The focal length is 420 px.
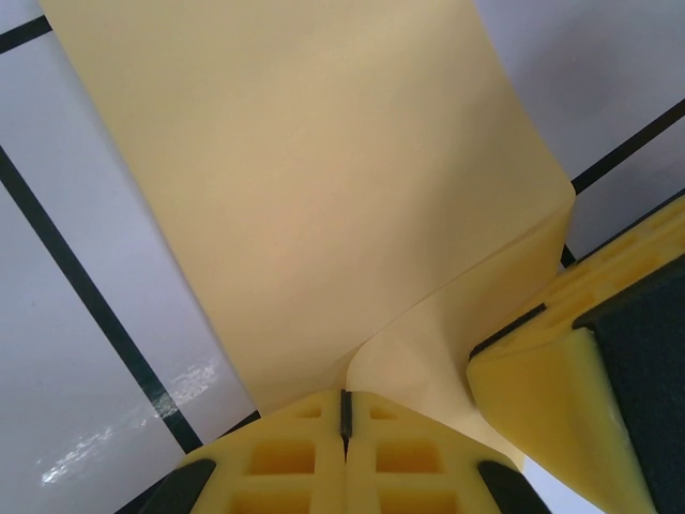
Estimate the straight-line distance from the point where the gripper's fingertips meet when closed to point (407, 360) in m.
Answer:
0.018

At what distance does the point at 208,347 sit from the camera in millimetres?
93

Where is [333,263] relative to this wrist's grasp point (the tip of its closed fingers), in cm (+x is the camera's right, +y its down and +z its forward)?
(-0.3, -3.3, 0.6)

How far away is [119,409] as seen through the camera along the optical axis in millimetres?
89

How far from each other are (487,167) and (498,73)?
0.086ft

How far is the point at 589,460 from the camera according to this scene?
0.223 ft

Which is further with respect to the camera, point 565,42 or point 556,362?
point 565,42

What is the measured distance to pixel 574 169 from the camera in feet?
0.369

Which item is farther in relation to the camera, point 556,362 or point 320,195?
point 320,195

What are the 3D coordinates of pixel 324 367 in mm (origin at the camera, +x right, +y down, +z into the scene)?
(-4, 25, 96)

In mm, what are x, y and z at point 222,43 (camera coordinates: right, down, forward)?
(-28, -51, 100)

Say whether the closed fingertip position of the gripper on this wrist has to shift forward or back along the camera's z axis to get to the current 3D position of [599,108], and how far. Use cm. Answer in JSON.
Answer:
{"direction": "forward", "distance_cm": 2.2}

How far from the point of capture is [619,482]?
0.065m

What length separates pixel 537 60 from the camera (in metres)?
0.114

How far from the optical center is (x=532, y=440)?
82 mm

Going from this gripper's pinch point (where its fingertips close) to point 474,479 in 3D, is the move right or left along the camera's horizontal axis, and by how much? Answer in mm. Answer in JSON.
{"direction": "right", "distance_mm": 17}

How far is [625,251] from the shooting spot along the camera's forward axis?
0.276 feet

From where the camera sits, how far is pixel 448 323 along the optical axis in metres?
0.102

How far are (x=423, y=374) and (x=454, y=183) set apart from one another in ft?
0.155

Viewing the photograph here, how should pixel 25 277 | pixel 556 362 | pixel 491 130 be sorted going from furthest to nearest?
pixel 491 130 > pixel 25 277 > pixel 556 362

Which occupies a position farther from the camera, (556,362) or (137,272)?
(137,272)

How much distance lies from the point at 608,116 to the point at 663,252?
65 millimetres

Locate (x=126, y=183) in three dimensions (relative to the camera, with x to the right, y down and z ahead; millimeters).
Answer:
(-48, -17, 94)

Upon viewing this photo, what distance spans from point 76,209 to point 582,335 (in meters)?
0.100

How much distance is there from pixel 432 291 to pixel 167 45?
8.5 cm

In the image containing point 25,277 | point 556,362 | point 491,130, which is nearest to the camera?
point 556,362

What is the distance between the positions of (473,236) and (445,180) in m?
0.016
